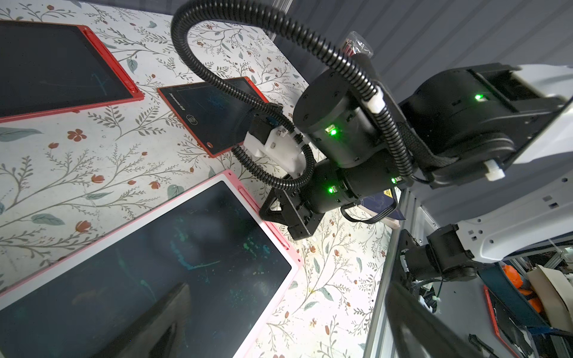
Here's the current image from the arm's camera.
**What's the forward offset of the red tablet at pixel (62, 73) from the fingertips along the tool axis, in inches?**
9.0 inches forward.

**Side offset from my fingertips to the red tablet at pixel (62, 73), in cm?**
29.2 centimetres to the left.

